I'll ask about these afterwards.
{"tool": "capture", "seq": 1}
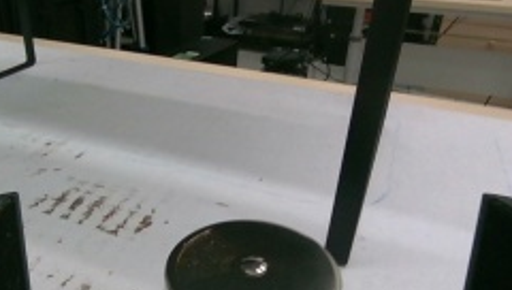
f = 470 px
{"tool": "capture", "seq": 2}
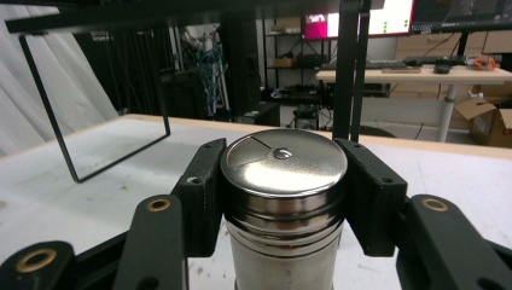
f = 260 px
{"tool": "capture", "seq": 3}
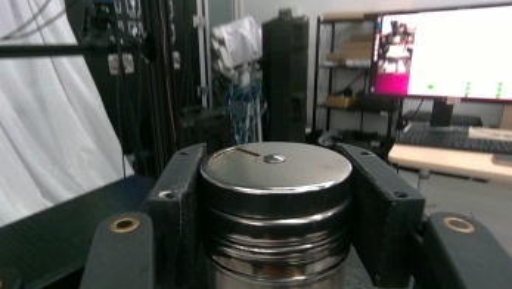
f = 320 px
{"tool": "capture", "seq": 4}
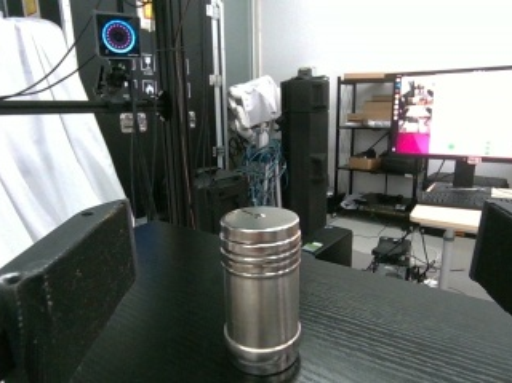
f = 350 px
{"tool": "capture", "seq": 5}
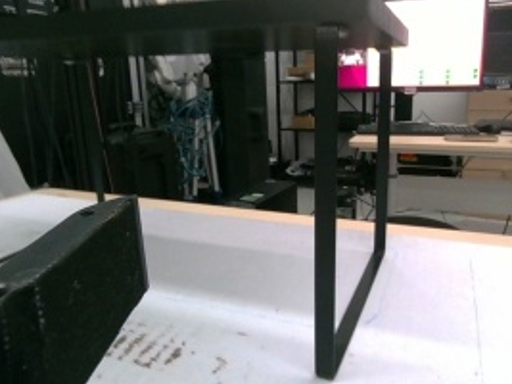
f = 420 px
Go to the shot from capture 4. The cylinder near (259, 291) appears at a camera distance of 16.6 centimetres.
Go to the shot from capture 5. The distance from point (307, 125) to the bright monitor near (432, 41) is 170.9 centimetres.
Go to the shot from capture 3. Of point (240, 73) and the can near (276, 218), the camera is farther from point (240, 73).
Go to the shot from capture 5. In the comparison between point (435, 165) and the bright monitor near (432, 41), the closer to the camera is the bright monitor near (432, 41).
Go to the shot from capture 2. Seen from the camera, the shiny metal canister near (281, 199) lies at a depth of 7.1 centimetres.
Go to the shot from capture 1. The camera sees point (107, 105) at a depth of 39.6 centimetres.
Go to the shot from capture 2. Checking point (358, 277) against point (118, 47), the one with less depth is point (358, 277).
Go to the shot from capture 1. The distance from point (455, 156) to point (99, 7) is 215.9 centimetres.
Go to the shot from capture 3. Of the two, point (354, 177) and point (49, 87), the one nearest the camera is point (354, 177).
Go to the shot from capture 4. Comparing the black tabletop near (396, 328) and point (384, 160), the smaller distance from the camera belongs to the black tabletop near (396, 328).
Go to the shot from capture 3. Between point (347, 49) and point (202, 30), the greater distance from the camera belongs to point (347, 49).
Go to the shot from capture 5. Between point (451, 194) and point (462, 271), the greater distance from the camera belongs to point (451, 194).
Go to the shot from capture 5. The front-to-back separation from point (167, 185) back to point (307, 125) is 85.6 centimetres.
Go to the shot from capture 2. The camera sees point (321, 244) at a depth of 7.9 centimetres.
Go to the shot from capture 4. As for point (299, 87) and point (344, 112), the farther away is point (344, 112).
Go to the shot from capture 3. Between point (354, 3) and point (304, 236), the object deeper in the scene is point (354, 3).
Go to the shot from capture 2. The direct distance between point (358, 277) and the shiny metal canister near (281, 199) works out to 18.3 centimetres.
